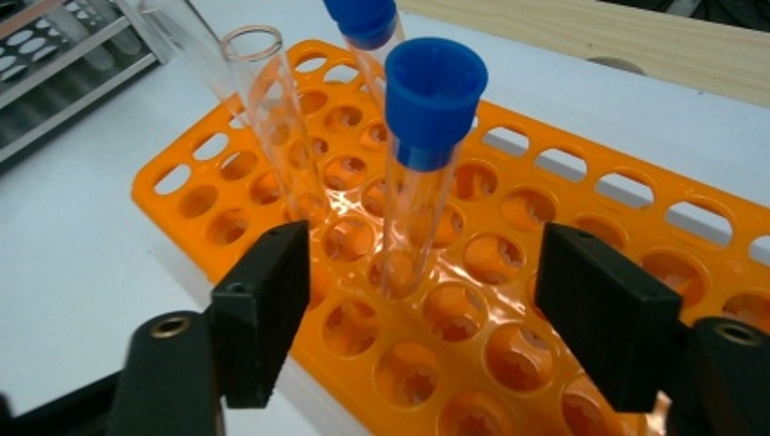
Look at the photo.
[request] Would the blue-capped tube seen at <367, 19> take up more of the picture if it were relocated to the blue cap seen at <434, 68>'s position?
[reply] yes
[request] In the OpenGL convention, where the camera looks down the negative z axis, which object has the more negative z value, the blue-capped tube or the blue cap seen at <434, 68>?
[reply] the blue-capped tube
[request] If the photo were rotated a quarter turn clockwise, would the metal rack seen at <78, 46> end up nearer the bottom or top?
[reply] top
